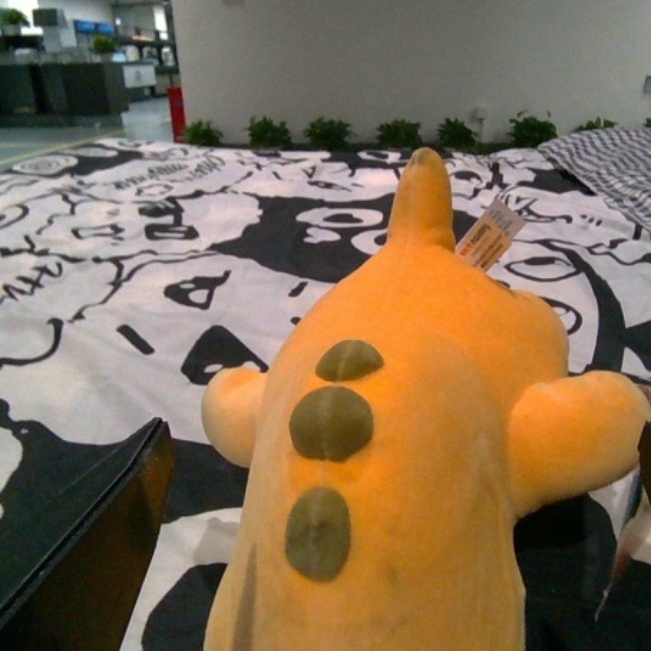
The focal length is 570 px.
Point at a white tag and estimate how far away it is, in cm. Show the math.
Location: (489, 235)
Endpoints: (474, 223), (505, 249)
Span in pixels = √((505 - 474)² + (249 - 223)²) = 40 px
True span ≈ 2.0 cm
Distance from the camera = focal length × true span / span in pixels = 570 × 2.0 / 40 = 28.5 cm
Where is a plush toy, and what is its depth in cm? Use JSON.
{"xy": [416, 417], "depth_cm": 16.2}
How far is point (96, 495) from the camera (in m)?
0.08
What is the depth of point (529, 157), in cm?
128.2
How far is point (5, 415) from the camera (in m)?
0.37
